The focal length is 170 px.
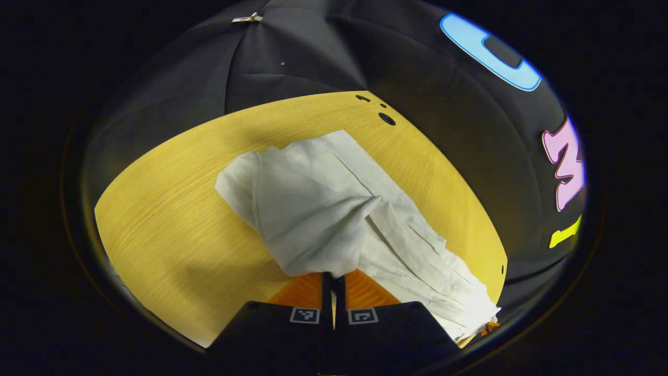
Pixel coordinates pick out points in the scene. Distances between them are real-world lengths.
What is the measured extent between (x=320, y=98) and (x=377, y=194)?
27.8cm

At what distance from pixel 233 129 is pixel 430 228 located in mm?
336

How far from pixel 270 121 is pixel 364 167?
16.4cm

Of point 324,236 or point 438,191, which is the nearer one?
point 324,236

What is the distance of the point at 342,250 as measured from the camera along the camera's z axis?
0.126 meters

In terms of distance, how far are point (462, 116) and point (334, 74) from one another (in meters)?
0.407

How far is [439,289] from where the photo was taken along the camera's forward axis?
16.6 centimetres

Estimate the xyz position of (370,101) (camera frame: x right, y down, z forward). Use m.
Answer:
(0.108, -0.301, 0.424)

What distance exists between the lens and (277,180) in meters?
0.156

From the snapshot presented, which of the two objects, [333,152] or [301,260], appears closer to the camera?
[301,260]

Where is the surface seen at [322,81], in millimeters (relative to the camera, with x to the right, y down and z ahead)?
(-35, -390, 422)

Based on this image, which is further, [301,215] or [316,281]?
[301,215]

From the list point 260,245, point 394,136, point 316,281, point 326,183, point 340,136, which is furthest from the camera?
point 394,136

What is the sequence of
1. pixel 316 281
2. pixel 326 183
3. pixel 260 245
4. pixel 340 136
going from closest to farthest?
pixel 316 281 → pixel 260 245 → pixel 326 183 → pixel 340 136

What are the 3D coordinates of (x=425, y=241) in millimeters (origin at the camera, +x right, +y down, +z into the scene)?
(130, 81, 202)

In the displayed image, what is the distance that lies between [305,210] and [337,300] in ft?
0.309

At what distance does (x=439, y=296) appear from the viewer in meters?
0.159

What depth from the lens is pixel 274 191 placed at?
0.150 m

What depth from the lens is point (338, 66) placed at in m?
0.377

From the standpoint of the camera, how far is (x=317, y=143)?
0.211m

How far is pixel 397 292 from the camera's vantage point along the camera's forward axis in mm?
148

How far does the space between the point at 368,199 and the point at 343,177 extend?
1.75 inches

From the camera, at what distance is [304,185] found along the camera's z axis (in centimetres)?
16.6
